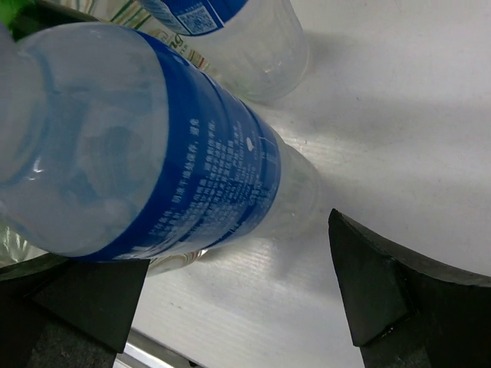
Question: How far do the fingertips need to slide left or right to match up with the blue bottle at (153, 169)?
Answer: 1.6 centimeters to the left.

